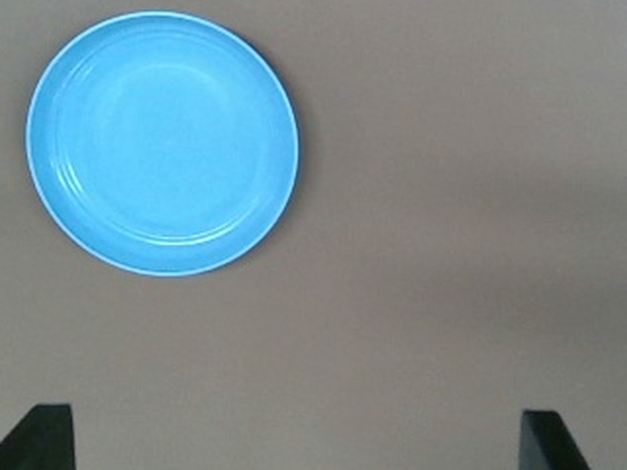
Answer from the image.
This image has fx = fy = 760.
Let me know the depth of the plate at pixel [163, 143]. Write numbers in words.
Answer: fifty-seven centimetres
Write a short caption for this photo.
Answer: A round blue plate sits on a plain greyish-brown surface.
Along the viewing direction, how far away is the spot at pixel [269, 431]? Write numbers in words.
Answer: sixty-four centimetres
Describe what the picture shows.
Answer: A shiny, empty blue plate lies at the upper left of a plain greyish-brown surface, with two dark gripper fingers showing in the lower corners.
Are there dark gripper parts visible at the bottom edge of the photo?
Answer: Yes, dark gripper fingers show at the bottom left and bottom right.
